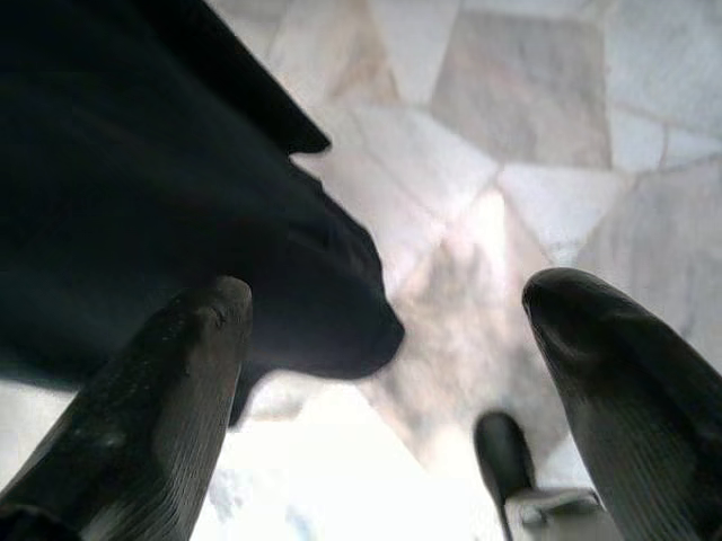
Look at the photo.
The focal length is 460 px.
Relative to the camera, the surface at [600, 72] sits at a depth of 71.1 centimetres.
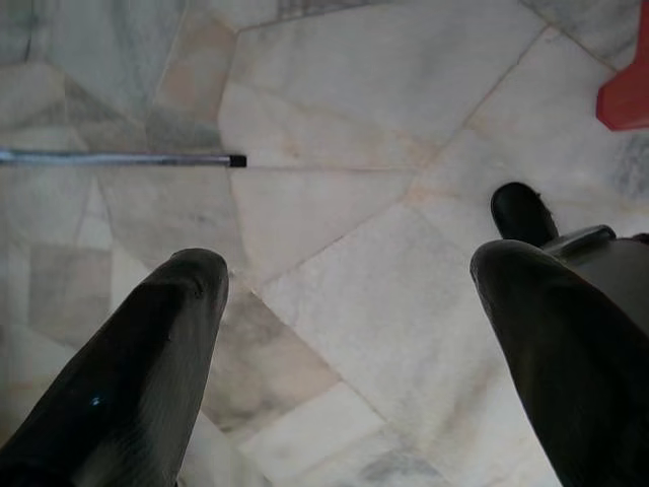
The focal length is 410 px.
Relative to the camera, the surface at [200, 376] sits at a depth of 8.7 centimetres.
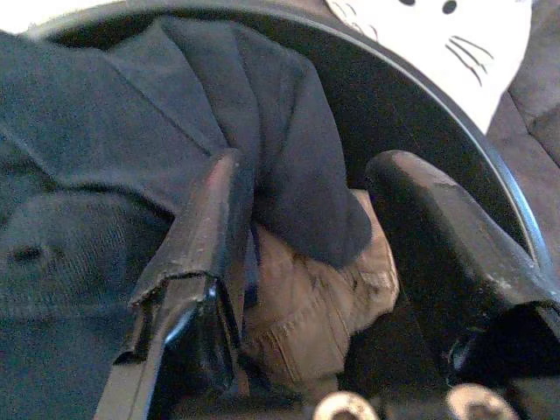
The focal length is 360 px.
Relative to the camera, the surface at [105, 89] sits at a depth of 12.0 centimetres.
